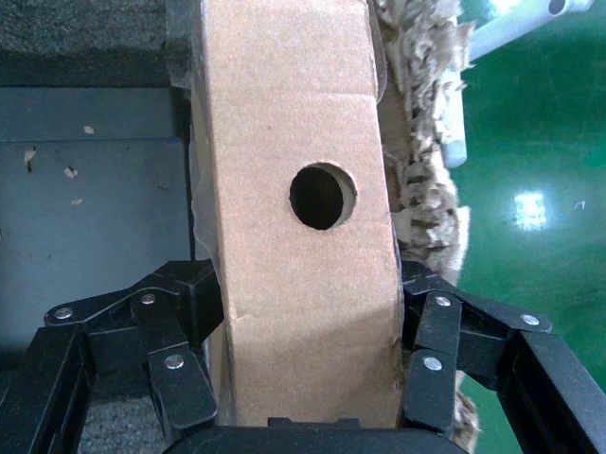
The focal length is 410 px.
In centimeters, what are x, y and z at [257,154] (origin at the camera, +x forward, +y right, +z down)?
(11.3, -1.3, -2.0)

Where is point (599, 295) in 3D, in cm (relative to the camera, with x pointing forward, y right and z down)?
(138.2, 94.0, 21.9)

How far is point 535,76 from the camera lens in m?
1.226

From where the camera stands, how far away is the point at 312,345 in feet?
0.378

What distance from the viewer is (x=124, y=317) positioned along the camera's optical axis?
0.108m

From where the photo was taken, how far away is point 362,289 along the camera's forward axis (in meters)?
0.119

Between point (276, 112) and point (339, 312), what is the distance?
59mm

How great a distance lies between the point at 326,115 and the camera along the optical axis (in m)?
0.119

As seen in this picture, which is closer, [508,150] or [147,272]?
[147,272]

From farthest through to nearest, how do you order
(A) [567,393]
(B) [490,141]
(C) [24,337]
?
(B) [490,141] > (C) [24,337] > (A) [567,393]

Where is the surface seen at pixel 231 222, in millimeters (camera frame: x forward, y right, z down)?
(111, -20, -1)

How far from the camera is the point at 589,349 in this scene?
1371mm

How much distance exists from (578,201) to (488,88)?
1.554 ft

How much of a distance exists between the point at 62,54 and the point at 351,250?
0.746 ft

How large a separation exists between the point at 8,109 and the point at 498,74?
1219 millimetres

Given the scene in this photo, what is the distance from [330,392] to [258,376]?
0.069 ft

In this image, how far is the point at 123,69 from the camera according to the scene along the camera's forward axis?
0.895 feet

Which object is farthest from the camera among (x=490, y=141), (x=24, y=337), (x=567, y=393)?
(x=490, y=141)

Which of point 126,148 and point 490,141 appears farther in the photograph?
point 490,141

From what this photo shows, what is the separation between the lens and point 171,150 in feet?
1.120

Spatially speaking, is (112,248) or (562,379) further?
(112,248)

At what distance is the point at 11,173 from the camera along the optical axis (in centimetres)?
30.2

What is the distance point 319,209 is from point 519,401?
70 millimetres
